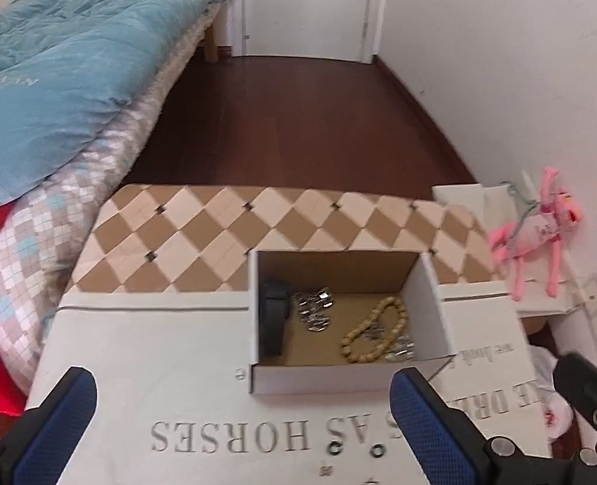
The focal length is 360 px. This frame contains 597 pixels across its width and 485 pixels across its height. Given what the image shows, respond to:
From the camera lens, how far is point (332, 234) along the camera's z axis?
0.475 metres

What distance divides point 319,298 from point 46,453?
34.6cm

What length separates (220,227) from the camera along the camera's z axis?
463 mm

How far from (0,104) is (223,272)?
420 millimetres

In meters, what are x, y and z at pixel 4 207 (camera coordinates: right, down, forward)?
(-0.405, -0.058, 0.379)

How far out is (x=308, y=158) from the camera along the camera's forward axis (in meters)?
1.407

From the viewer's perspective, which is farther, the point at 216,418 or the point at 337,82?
the point at 337,82

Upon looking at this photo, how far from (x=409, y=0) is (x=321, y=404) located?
6.849 feet

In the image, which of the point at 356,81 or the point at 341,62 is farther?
the point at 341,62

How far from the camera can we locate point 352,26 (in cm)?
209.8

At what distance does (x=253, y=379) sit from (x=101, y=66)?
22.92 inches

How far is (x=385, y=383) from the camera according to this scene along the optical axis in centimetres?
32.3

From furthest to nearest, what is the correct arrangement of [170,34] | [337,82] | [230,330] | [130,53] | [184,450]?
[337,82] > [170,34] > [130,53] > [230,330] > [184,450]

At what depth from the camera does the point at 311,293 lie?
40.0 centimetres

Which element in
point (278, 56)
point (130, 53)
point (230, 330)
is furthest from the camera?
point (278, 56)

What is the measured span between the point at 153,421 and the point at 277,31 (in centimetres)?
239.9

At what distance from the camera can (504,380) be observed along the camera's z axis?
0.353 meters

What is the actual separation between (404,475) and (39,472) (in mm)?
321

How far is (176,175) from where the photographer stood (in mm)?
1253

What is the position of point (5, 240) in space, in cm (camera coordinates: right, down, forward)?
(-37.6, -1.0, 35.4)

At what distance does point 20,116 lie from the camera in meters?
0.377

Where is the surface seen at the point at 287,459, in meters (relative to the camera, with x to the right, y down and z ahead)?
(-0.004, 0.193, 0.280)

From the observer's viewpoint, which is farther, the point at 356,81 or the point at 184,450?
the point at 356,81
